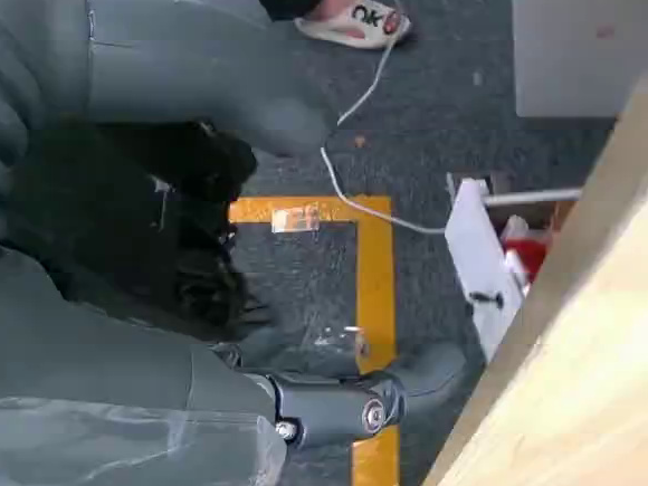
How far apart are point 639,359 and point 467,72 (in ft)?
4.154

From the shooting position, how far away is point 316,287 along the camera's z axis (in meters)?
0.849

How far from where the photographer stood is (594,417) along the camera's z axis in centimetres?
16.7

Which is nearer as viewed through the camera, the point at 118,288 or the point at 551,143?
the point at 118,288

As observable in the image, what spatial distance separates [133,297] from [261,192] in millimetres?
732

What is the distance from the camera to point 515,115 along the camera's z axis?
1.147 m

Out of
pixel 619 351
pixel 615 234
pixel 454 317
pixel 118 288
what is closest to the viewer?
pixel 615 234

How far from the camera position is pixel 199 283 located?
0.337 m

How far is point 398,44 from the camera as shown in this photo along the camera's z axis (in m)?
1.347

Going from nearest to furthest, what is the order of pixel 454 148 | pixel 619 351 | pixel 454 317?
pixel 619 351
pixel 454 317
pixel 454 148

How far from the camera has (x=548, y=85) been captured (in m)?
1.063

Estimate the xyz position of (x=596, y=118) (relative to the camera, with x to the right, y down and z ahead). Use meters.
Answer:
(0.657, -0.300, 1.139)

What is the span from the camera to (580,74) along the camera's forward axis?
104.0 centimetres

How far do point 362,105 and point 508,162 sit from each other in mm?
369

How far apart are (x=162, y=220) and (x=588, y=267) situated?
27.6cm

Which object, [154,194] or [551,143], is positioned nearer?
[154,194]

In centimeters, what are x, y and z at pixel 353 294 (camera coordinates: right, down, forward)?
(5.2, 8.9, 83.9)

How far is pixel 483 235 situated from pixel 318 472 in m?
0.419

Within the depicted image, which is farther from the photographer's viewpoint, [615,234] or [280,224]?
[280,224]

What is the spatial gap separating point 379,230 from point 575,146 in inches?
20.86

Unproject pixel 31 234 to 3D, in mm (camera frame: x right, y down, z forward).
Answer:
(-131, -4, 220)

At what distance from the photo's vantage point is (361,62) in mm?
1288

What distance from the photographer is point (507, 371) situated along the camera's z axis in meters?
0.147
